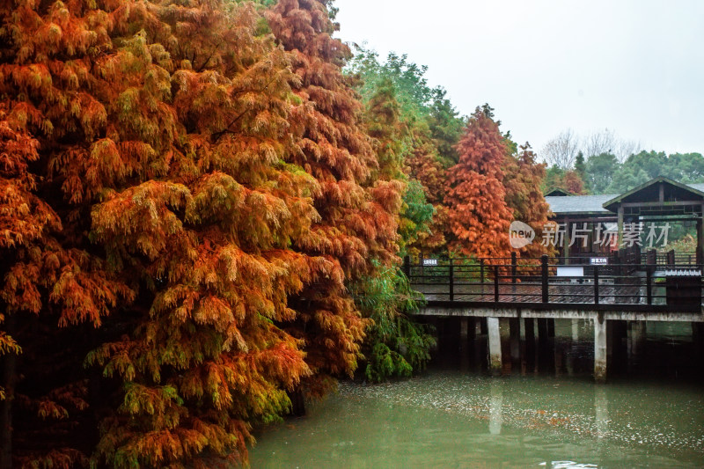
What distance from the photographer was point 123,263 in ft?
23.8

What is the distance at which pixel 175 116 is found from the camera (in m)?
7.53

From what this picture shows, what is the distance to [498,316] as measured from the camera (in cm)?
1438

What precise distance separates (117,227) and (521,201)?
19906mm

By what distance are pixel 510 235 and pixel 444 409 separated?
12058mm

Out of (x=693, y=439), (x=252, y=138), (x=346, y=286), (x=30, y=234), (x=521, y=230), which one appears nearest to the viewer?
(x=30, y=234)

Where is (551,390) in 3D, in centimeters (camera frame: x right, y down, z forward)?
(413, 323, 1312)

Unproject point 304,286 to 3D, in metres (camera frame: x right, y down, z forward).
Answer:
(-0.83, 0.91, 11.12)

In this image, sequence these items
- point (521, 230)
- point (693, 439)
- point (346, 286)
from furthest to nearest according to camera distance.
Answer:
point (521, 230) > point (346, 286) > point (693, 439)

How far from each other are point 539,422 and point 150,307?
6993mm

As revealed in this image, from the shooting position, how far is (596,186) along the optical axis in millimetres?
69688

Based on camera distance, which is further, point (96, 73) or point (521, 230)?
point (521, 230)

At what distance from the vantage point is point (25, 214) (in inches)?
243

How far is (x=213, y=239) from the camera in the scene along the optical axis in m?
7.39

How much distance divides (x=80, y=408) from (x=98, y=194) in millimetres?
2499

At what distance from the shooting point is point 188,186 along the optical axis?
7355 millimetres

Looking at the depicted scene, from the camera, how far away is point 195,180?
7.43 meters

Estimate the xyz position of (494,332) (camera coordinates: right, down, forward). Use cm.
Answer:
(328, 225, 1459)

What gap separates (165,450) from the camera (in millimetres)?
7043

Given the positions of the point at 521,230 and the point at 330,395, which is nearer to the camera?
the point at 330,395

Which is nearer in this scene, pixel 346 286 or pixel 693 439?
pixel 693 439

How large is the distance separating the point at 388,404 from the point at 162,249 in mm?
6808

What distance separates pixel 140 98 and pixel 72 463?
4.16 meters
